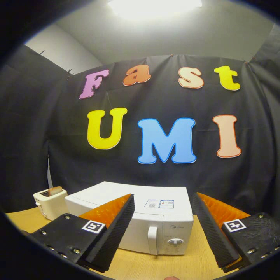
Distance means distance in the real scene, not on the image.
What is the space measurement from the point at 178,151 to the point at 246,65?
1.021m

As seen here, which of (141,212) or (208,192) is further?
(208,192)

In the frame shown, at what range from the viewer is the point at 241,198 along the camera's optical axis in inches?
19.02

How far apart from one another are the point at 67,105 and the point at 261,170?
5.129 ft

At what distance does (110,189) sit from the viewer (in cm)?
44.3

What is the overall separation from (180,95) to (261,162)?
69.2cm

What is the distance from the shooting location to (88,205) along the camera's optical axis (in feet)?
0.954

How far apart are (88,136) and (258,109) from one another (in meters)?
1.160

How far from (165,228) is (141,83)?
3.076ft

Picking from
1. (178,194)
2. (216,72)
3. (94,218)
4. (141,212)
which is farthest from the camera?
(216,72)

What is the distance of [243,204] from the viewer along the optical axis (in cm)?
46.4

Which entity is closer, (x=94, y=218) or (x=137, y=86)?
(x=94, y=218)

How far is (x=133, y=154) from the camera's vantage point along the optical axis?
75.4cm

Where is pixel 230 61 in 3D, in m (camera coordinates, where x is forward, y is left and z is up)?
(0.691, -0.731, 0.834)

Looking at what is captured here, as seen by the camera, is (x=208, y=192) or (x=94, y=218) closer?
(x=94, y=218)

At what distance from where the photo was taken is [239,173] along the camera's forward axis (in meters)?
0.531

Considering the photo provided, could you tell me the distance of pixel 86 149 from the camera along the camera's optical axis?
85.2 cm

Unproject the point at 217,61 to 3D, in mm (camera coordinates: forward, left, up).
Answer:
(736, -601, 791)

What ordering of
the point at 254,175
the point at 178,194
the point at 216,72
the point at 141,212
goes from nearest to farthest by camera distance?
the point at 141,212
the point at 178,194
the point at 254,175
the point at 216,72

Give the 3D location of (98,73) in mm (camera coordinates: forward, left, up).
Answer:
(1006, 429, 711)

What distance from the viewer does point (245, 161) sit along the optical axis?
530 mm

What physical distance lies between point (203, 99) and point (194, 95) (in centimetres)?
6.6

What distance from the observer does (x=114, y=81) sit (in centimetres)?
92.7
